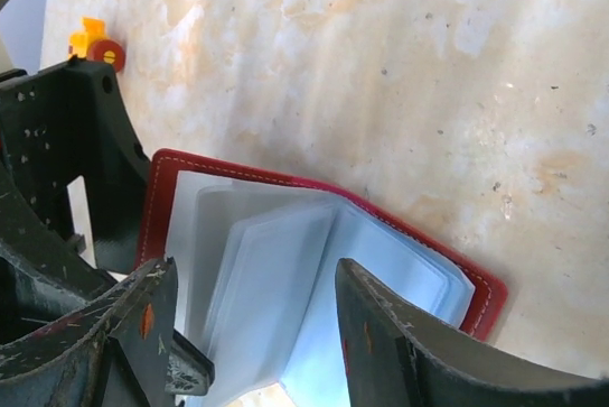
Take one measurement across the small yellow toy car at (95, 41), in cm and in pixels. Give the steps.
True size ≈ 4.7 cm
Opposite edges: (72, 33), (125, 52)
Size in pixels = √((125 - 72)² + (52 - 33)²) = 56 px
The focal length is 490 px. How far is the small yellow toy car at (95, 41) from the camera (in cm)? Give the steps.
Distance = focal length · true size / size in pixels = 490 · 4.7 / 56 = 41.1 cm
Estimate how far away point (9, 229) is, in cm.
14.7
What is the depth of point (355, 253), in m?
0.20
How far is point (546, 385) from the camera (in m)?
0.06
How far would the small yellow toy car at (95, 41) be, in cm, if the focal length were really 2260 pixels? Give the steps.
Distance = focal length · true size / size in pixels = 2260 · 4.7 / 56 = 189.7 cm
